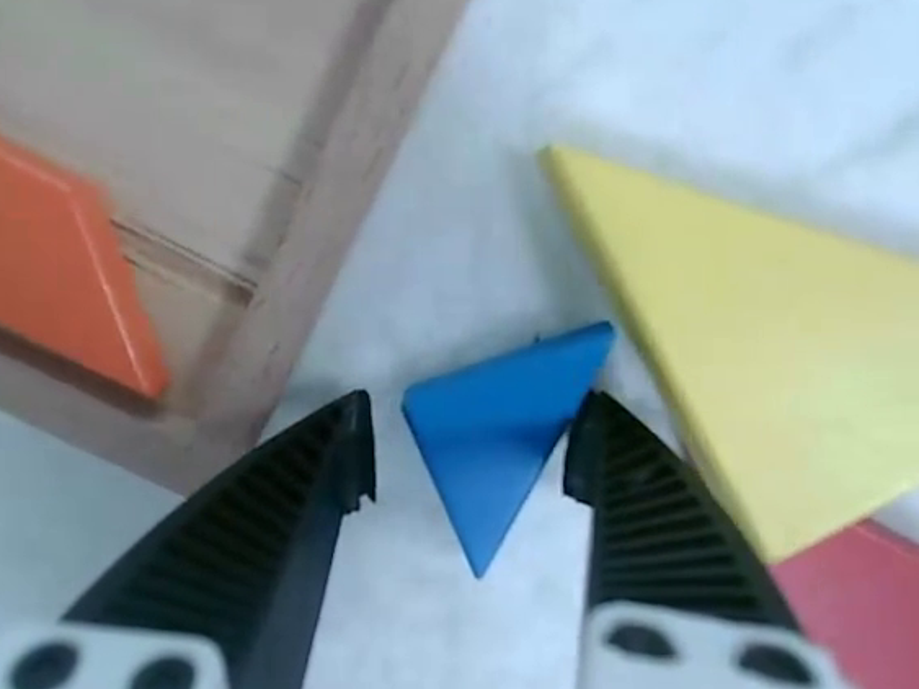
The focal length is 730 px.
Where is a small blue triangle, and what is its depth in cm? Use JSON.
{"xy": [503, 417], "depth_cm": 12.5}
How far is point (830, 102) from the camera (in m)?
0.107
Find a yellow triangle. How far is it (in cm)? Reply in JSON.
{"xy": [723, 350], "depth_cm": 11.5}
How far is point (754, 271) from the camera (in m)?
0.114
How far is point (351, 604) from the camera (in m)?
0.144
